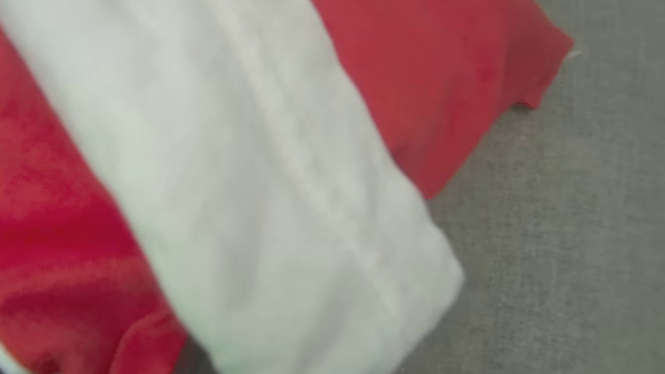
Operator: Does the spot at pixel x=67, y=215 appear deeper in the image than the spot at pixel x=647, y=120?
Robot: No.
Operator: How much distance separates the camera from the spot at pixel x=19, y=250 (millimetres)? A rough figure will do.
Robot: 79
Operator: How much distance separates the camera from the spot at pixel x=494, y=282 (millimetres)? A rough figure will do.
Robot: 123
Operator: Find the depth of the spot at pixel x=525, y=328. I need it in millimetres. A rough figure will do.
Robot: 122
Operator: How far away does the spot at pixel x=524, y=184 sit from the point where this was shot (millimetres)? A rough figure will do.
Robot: 133
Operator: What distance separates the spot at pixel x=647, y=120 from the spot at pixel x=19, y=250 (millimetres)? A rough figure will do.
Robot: 181
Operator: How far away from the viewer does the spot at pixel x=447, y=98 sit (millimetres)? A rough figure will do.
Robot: 109
